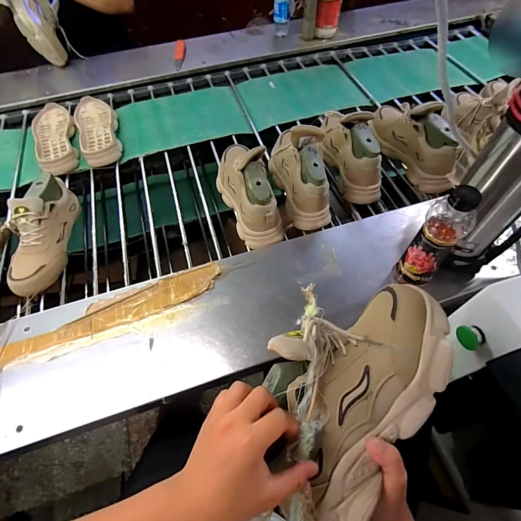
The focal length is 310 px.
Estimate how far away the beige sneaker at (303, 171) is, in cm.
76.2
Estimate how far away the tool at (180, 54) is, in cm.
119.6
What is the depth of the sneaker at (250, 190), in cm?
74.0
